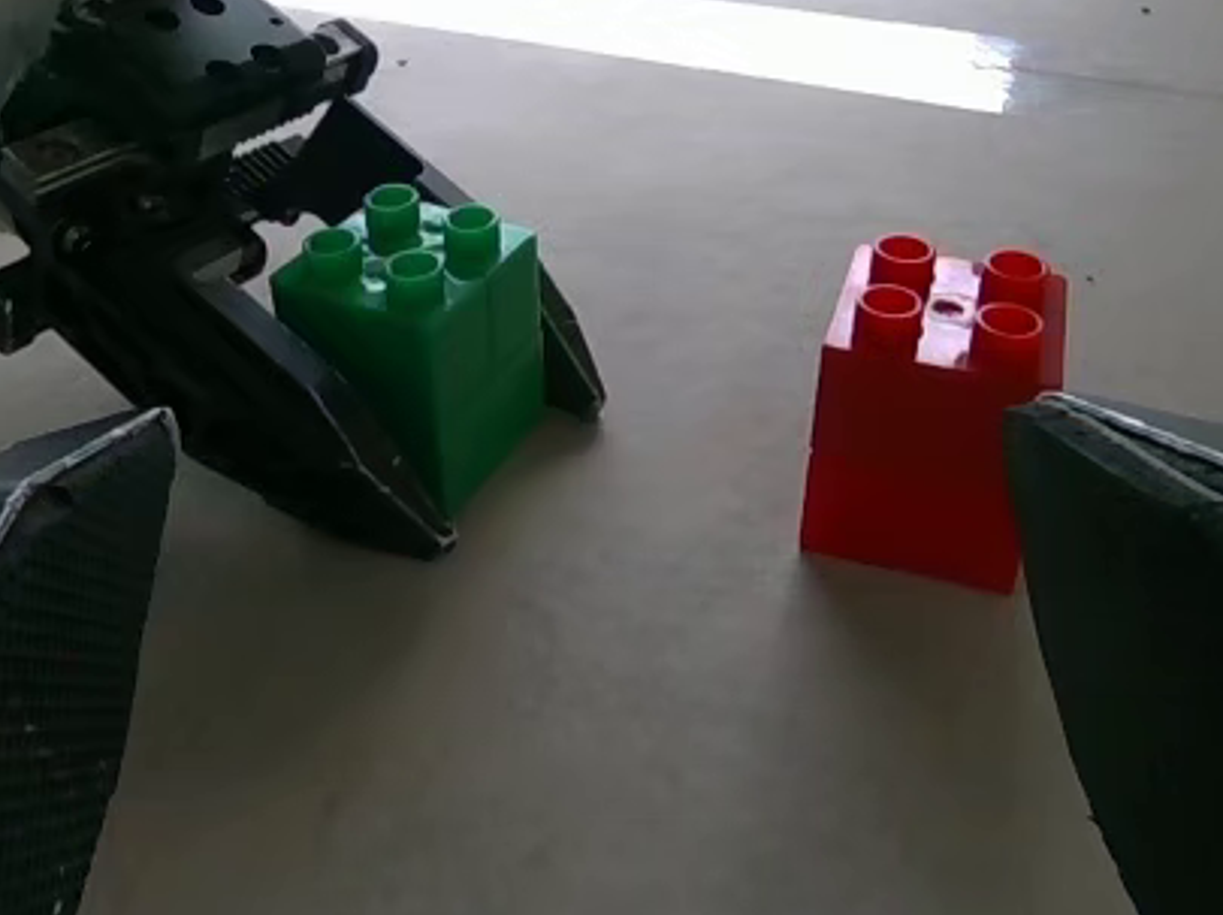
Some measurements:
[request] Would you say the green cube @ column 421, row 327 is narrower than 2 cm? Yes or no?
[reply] No.
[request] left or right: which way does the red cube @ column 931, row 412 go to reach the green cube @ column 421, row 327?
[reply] Left.
